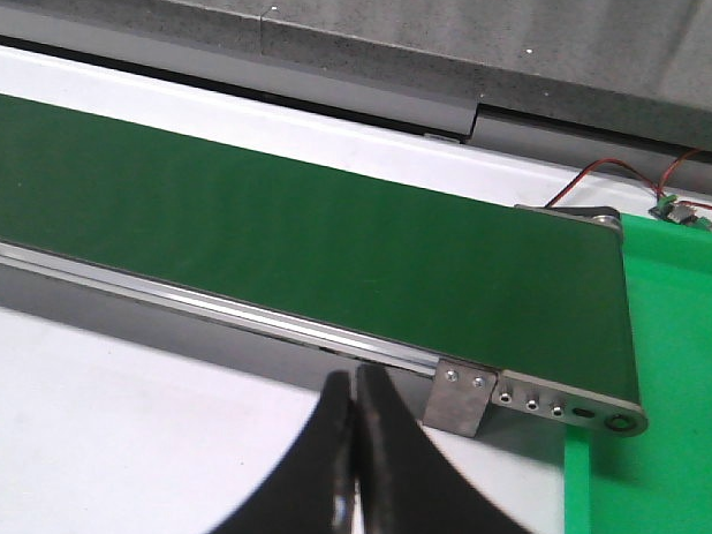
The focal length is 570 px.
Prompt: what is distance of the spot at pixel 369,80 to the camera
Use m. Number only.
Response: 0.556

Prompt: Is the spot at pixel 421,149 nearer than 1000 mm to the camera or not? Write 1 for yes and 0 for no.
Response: 1

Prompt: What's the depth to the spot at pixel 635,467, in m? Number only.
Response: 0.352

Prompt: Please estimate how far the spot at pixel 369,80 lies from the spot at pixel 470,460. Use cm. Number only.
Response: 36.9

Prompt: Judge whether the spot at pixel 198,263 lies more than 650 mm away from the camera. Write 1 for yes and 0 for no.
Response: 0

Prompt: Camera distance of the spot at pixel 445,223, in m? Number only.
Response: 0.395

